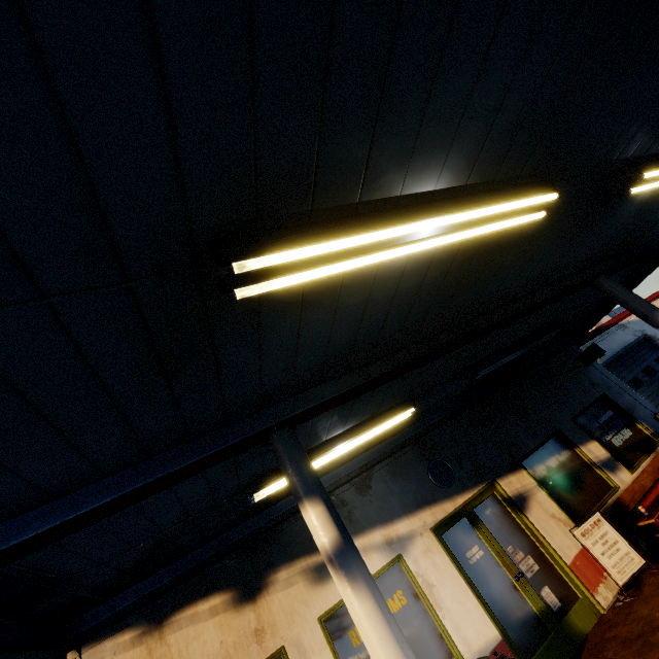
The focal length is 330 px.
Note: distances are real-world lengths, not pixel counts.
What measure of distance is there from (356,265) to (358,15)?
1144mm

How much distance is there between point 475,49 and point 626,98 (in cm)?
208

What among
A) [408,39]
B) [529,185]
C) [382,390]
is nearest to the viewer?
[408,39]

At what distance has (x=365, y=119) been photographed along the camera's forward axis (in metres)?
1.66

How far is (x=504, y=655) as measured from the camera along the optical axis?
5047mm

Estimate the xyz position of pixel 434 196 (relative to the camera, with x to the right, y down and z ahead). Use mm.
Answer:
(742, -947, 2340)

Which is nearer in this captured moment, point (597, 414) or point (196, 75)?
point (196, 75)

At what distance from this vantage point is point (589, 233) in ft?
15.2

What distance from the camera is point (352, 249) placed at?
211 centimetres

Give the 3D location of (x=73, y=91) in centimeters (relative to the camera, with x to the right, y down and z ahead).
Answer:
(-82, -77, 106)

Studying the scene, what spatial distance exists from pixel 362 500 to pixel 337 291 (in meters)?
5.37

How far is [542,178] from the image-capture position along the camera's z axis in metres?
2.95

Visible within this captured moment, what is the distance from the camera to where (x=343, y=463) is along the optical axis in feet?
21.7

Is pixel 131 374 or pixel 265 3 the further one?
pixel 131 374

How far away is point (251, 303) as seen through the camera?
7.01ft

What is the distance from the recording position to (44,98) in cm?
104

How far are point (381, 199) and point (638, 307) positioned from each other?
233 inches

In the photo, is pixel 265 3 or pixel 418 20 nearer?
pixel 265 3

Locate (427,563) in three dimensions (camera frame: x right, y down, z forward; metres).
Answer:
(1.76, 4.18, 5.88)

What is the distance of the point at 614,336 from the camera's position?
12.4 metres

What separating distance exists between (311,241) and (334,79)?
74 cm

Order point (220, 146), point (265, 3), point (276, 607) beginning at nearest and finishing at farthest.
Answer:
1. point (265, 3)
2. point (220, 146)
3. point (276, 607)

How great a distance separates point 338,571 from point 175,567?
13.4 ft
